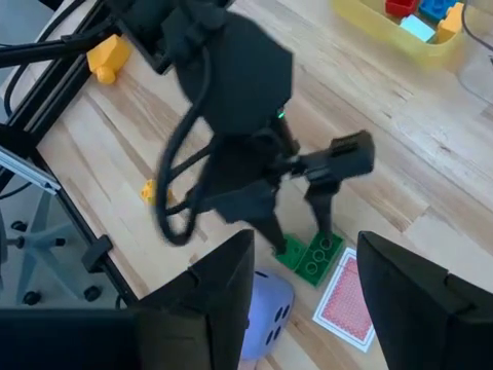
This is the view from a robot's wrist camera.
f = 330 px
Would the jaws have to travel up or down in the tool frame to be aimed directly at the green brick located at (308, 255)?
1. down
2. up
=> 1
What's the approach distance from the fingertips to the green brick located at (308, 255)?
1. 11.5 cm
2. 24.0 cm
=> 2
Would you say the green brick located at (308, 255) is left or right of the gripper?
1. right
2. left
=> 1
